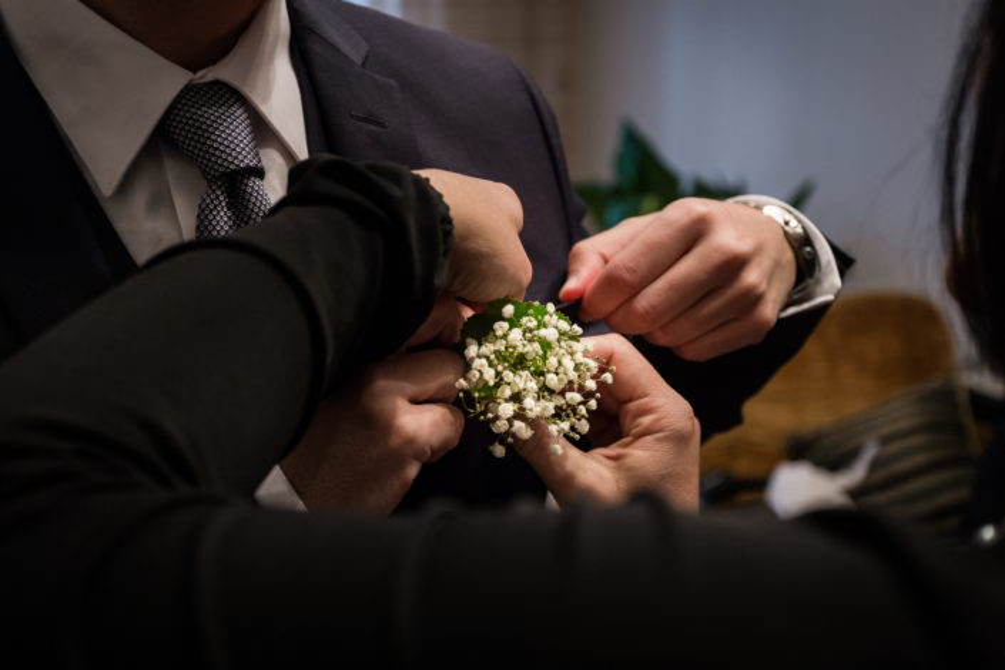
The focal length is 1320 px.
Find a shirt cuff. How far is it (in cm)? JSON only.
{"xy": [824, 263], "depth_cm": 86.8}
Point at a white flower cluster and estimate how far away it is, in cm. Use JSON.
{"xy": [531, 374], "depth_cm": 69.1}
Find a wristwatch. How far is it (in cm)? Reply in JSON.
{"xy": [794, 244], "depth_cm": 86.5}
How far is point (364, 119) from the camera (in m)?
0.819
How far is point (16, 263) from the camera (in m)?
0.702
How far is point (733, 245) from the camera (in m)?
0.780
